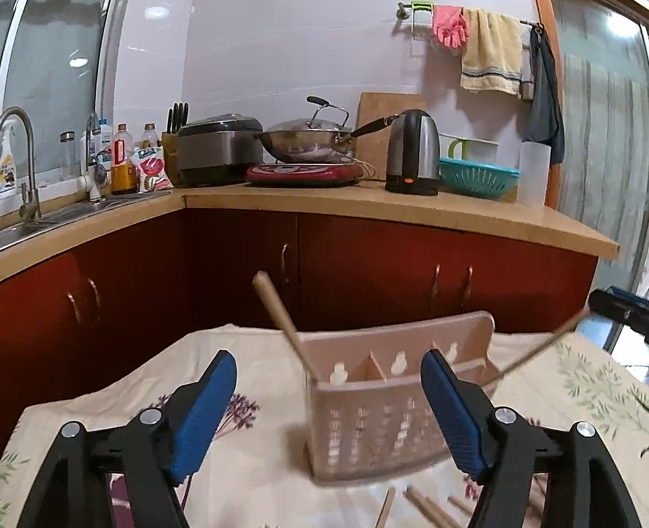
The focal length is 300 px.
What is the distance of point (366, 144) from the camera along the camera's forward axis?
3.458ft

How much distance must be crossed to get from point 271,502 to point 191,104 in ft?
5.369

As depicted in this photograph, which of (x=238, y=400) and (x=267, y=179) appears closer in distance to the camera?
(x=238, y=400)

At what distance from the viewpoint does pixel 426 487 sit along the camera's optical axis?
0.739 feet

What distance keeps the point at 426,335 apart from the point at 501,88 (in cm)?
99.9

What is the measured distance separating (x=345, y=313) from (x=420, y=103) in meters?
0.820

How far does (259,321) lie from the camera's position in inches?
32.92

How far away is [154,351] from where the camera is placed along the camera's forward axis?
71.0 cm

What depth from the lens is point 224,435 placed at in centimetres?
28.8

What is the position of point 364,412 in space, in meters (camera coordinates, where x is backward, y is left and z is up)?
(-0.196, -0.028, -0.105)

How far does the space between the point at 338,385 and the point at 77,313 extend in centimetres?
58.9

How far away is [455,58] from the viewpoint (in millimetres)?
889

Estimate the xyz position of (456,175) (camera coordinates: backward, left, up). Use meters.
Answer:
(-0.826, -0.394, 0.270)

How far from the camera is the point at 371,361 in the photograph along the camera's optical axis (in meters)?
0.247

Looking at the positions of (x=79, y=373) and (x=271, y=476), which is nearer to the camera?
(x=271, y=476)

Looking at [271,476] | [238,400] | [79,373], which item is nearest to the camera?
[271,476]

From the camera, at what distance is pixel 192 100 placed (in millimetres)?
1297

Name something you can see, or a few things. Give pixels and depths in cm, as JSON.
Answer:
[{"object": "floral tablecloth", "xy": [261, 492], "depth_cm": 22.4}, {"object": "teal colander", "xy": [479, 177], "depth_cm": 77.8}, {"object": "kitchen counter", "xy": [379, 206], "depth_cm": 61.8}, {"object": "wok", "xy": [310, 140], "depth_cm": 82.8}, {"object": "pink utensil caddy", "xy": [379, 428], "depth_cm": 20.8}, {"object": "kettle", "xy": [413, 152], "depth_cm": 69.6}]
